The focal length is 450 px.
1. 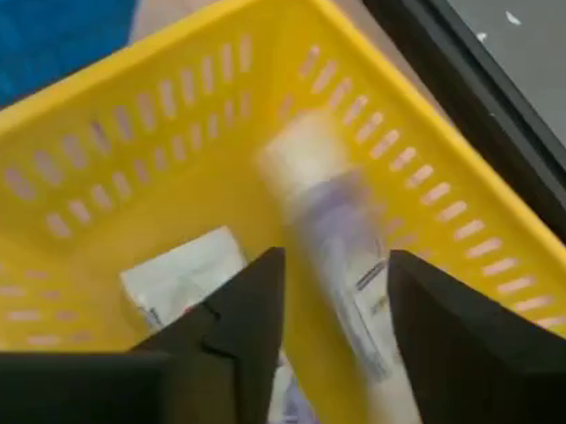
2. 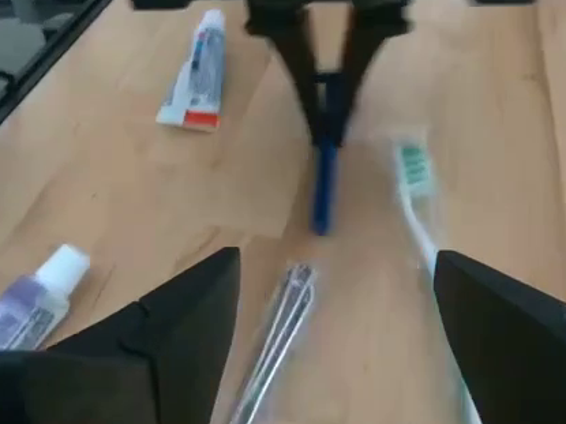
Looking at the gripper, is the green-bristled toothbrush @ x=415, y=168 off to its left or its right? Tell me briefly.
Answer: Right, as far as I can tell.
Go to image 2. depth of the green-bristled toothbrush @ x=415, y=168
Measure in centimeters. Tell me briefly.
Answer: Looks like 24.1 centimeters.
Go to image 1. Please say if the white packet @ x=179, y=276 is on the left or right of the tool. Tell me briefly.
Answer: Left, I think.
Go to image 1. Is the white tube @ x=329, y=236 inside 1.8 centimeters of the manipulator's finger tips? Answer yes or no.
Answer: No.
